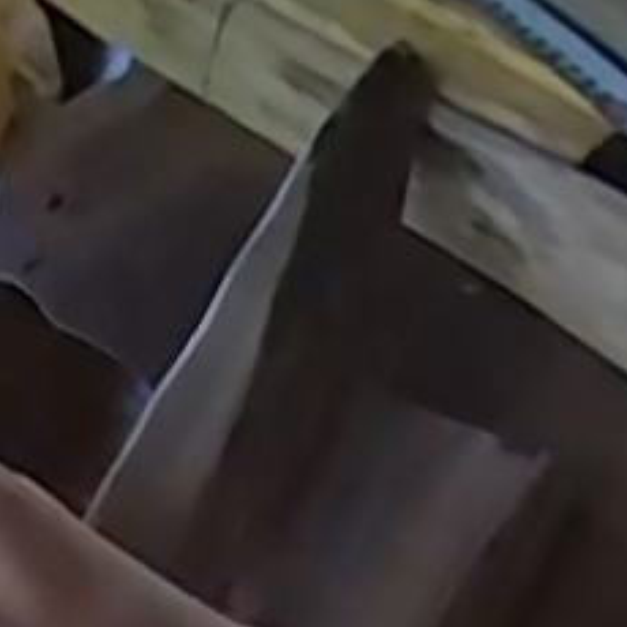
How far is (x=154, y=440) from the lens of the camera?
0.441 metres

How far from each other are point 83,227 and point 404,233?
0.395 ft

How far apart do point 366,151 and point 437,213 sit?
38mm

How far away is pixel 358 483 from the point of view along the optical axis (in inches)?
18.61

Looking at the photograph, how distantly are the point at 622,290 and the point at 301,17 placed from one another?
182mm

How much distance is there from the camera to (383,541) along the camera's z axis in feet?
1.529

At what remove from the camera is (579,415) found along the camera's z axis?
1.698ft

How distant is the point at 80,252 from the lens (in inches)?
23.30

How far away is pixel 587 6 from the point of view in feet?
1.948

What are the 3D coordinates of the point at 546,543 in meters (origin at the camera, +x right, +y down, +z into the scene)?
(0.069, 0.068, 0.487)

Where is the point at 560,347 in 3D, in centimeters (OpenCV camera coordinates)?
(8.2, 1.1, 54.9)

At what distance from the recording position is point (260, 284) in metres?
0.480

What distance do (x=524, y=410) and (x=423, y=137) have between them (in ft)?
0.372

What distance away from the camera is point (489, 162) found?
1.853 feet

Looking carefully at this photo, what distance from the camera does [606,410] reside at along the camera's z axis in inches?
20.60

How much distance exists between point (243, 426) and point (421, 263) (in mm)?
138

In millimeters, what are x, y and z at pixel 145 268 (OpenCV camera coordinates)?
(-58, -15, 571)

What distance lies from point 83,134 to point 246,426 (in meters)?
0.242
